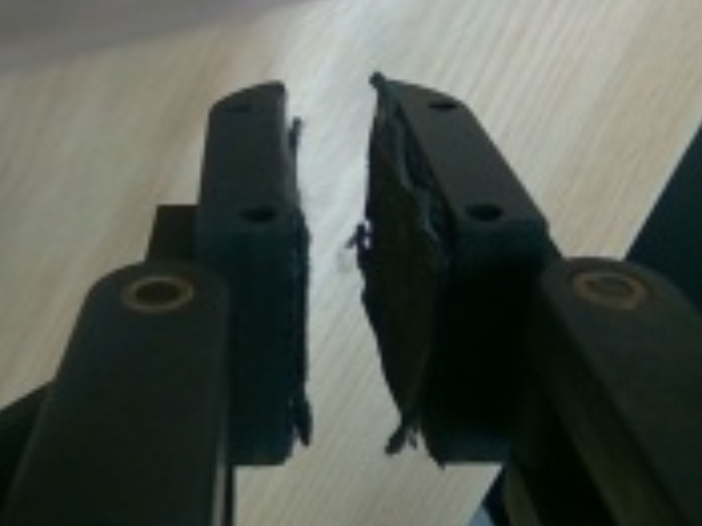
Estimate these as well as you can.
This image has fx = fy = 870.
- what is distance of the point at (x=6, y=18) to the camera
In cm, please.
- Roughly 10.3 cm.
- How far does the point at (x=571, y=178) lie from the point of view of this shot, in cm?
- 15.9 cm from the camera.
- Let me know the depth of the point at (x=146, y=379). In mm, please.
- Estimated at 66 mm.
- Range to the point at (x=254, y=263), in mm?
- Looks like 83 mm.
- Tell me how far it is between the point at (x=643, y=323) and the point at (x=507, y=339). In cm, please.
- Around 1.5 cm.
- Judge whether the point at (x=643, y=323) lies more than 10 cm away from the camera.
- Nope.
